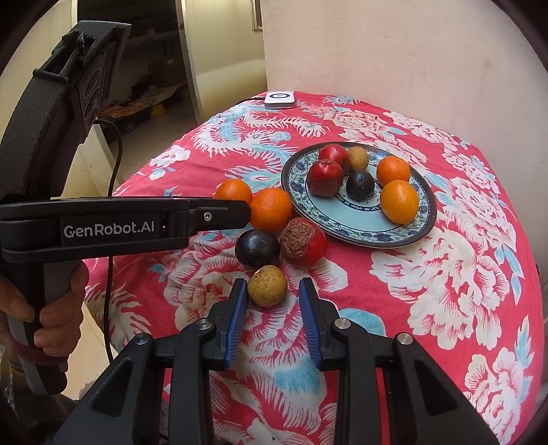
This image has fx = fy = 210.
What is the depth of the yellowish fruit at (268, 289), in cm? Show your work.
Physical size ~ 2.3 cm
Edge pixels: (260, 268), (274, 305)
Size in pixels = sqrt((274 - 260)**2 + (305 - 268)**2) = 40 px
Distance = focal length * physical size / size in pixels = 210 * 2.3 / 40 = 12.1 cm
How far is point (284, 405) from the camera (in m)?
0.082
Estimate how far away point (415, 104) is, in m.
0.323
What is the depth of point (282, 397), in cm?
8.4
